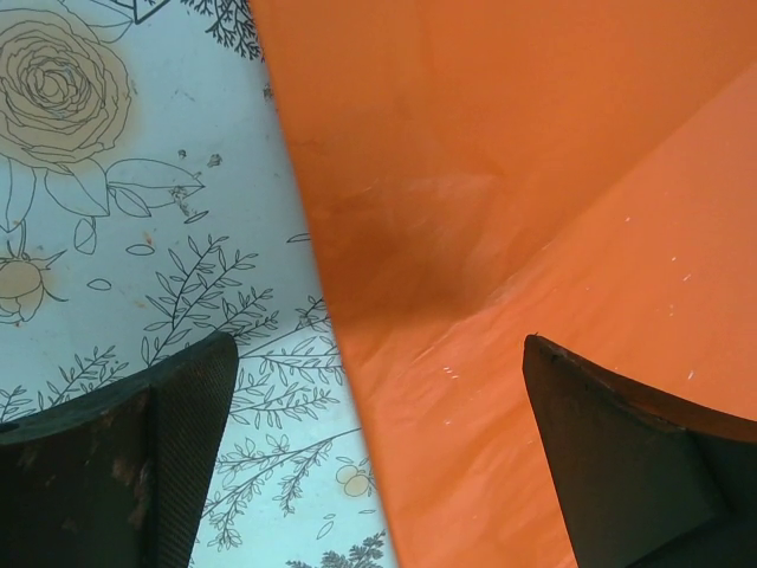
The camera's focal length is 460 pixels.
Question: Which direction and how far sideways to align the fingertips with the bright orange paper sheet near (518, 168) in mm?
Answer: 51mm to the right

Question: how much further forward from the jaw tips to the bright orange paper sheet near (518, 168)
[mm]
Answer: 60mm

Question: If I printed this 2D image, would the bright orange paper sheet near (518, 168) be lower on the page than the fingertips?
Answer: no

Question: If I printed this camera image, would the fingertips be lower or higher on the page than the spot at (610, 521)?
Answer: higher

